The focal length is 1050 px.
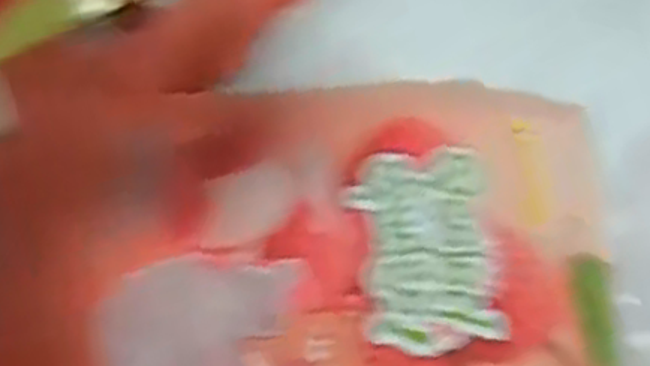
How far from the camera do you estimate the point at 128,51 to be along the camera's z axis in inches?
19.66

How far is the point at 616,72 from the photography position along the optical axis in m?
0.486

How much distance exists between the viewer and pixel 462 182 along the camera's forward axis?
453 mm

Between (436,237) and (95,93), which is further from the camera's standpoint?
(95,93)

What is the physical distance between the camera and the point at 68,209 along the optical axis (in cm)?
44.7

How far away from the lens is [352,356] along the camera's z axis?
1.361 feet

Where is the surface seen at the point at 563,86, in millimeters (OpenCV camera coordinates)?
(115, -47, 501)

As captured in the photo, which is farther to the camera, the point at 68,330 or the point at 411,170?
the point at 411,170

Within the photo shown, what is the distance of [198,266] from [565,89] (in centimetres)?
19.4

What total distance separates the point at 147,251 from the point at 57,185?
47 millimetres

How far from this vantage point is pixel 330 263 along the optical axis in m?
0.440

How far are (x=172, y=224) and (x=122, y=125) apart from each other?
5.4cm

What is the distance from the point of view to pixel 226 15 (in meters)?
0.516

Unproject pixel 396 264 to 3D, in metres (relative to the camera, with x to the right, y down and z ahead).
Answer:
(0.029, 0.034, 0.433)

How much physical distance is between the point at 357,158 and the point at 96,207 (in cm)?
11.2

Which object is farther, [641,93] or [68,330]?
[641,93]

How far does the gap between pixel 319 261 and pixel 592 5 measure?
0.201 meters

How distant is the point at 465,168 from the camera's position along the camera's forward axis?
0.455m

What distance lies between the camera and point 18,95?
18.58 inches

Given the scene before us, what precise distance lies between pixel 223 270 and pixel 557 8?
22.6 cm

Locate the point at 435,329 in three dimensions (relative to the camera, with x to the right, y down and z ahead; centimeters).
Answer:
(4.3, 5.8, 41.3)
